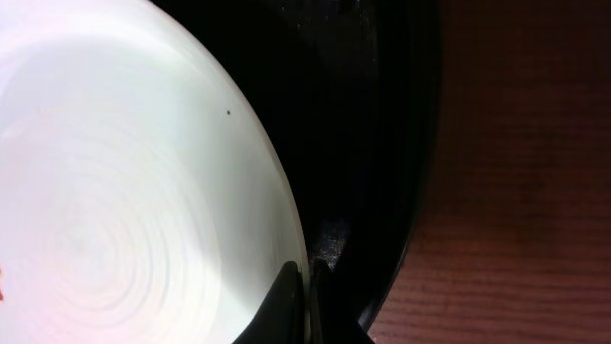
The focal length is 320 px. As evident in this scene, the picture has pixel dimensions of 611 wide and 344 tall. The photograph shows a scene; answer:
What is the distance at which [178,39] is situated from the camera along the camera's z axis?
0.375 feet

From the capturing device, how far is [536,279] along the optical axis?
4.76 inches

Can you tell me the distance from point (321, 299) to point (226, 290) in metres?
0.07

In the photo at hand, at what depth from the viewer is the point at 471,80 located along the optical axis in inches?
4.55

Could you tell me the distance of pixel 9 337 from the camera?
0.14 metres

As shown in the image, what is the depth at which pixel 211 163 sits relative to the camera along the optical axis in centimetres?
12.1

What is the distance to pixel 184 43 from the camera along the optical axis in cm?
11.5

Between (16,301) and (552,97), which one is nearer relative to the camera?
(552,97)

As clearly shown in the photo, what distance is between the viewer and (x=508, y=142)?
4.59 inches

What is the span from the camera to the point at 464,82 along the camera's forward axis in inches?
4.56

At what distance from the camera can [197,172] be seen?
12.2 cm

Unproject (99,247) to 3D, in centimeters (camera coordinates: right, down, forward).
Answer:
(-8.4, 3.1, 13.0)

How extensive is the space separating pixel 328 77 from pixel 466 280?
93mm

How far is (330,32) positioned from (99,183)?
107 millimetres

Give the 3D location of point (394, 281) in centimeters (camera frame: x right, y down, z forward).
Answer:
(3.4, 4.2, 12.5)

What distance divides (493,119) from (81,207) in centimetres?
16.3

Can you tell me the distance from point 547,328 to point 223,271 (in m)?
0.12

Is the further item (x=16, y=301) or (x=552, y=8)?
(x=16, y=301)

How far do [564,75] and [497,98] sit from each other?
0.91 inches

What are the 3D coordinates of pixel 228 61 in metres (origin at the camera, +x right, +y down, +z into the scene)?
(-0.030, -0.043, 0.124)
